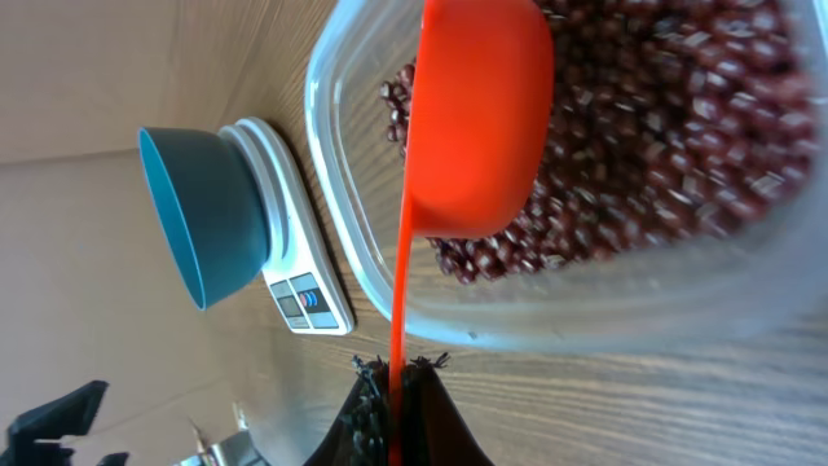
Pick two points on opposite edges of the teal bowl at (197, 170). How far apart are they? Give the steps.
True size ≈ 13.9 cm
Edge pixels: (183, 129), (238, 289)
Apparent size = √((238 − 183)² + (289 − 129)²) = 169 px
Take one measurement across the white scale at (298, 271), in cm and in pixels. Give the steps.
True size ≈ 21.1 cm
Edge pixels: (241, 119), (322, 333)
Apparent size = √((322 − 241)² + (333 − 119)²) = 229 px
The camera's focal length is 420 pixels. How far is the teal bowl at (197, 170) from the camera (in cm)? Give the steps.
Depth = focal length × true size ÷ apparent size = 420 × 13.9 ÷ 169 = 34.5 cm
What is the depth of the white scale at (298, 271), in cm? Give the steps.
Depth = focal length × true size ÷ apparent size = 420 × 21.1 ÷ 229 = 38.7 cm
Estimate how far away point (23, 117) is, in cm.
70.7
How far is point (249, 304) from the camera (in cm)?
67.3
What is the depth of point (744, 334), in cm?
13.6
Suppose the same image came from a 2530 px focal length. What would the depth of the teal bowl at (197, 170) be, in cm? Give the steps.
Depth = focal length × true size ÷ apparent size = 2530 × 13.9 ÷ 169 = 208.1 cm
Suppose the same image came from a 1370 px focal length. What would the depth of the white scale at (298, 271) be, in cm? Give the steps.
Depth = focal length × true size ÷ apparent size = 1370 × 21.1 ÷ 229 = 126.2 cm
